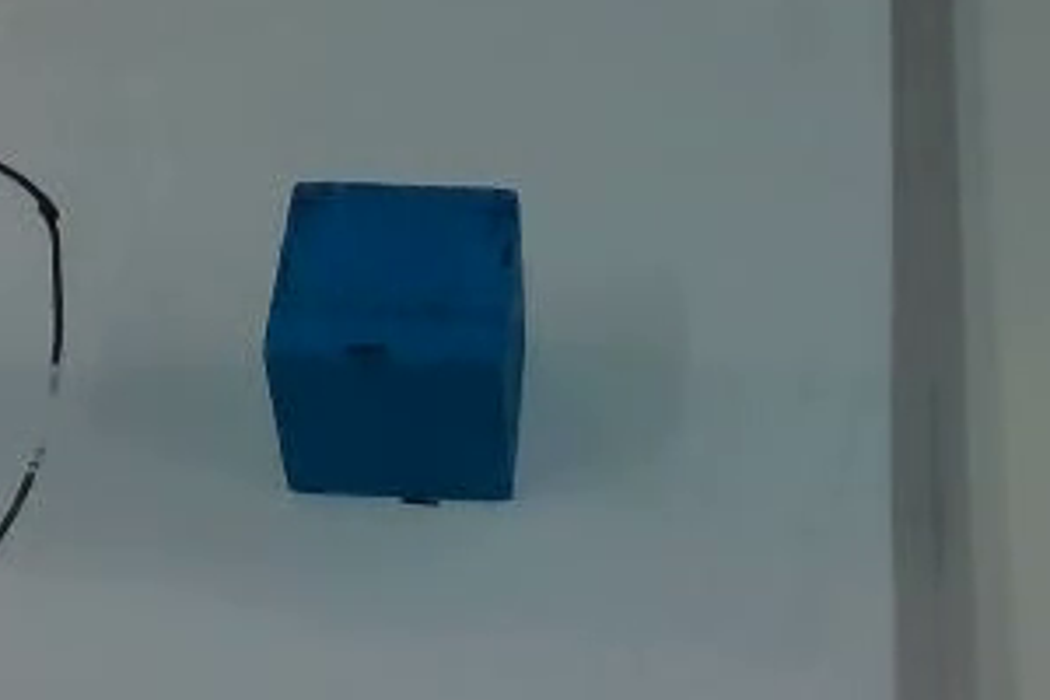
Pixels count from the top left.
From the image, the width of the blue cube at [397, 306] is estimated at 5.2 centimeters.
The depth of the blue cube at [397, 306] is 43.4 centimeters.
